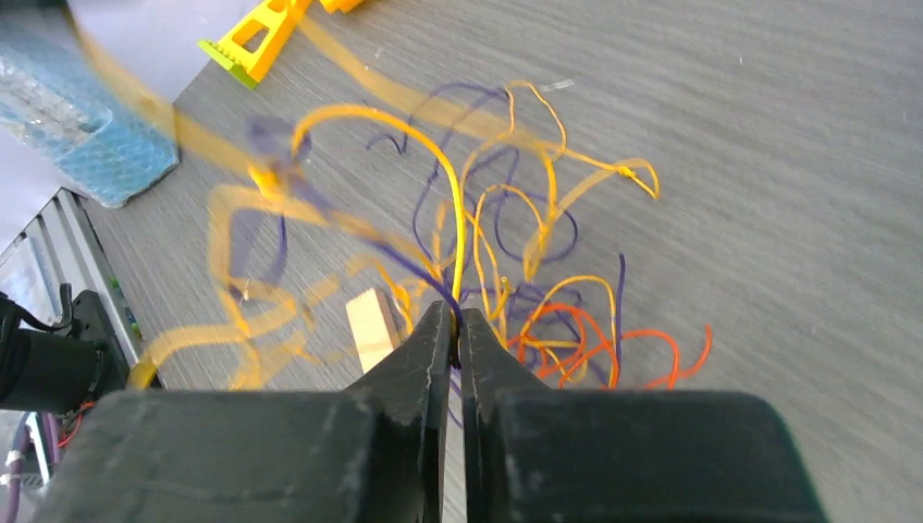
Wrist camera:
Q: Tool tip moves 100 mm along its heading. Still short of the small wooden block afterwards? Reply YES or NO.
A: NO
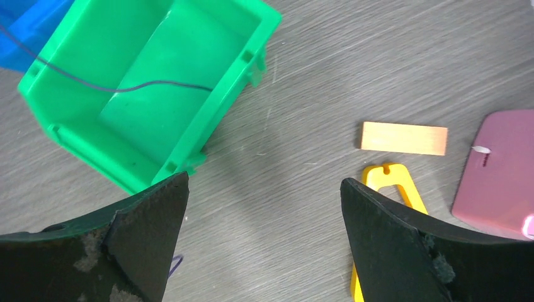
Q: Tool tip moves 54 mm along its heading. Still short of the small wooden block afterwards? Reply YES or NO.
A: YES
